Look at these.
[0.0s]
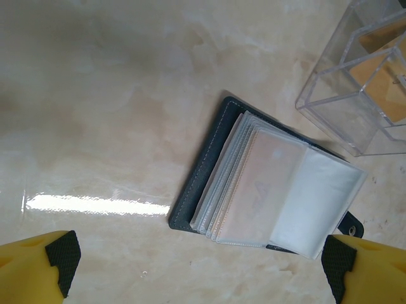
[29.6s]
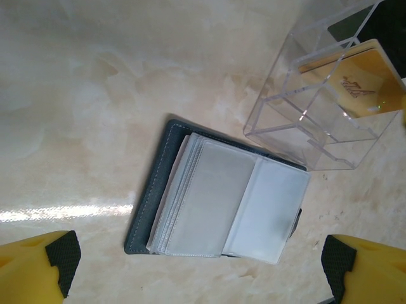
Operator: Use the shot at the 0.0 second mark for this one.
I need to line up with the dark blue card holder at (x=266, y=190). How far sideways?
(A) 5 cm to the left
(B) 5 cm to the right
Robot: B
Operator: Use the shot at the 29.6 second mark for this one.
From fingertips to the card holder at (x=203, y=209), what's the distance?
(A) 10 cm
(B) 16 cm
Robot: A
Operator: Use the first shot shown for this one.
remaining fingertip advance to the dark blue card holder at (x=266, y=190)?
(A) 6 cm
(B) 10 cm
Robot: B
